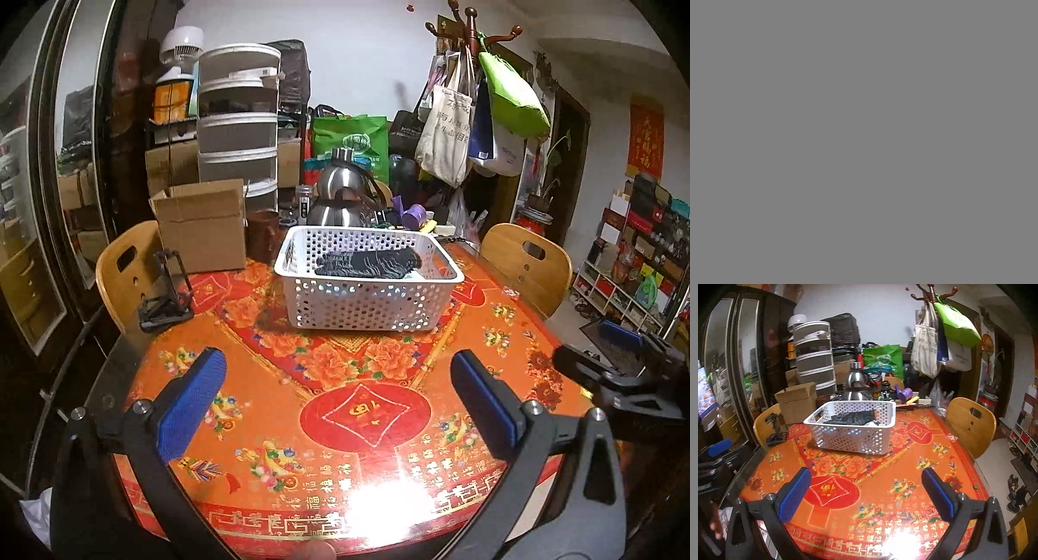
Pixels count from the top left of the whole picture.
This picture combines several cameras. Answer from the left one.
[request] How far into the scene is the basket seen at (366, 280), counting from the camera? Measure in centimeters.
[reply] 38.0cm.
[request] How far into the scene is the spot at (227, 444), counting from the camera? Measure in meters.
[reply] 0.257m.
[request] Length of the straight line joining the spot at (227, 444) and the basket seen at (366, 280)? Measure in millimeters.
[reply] 298mm.
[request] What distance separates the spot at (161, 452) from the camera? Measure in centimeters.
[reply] 5.1cm.
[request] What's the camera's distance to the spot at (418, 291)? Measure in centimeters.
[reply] 39.5cm.
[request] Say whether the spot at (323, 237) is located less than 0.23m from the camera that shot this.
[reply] No.
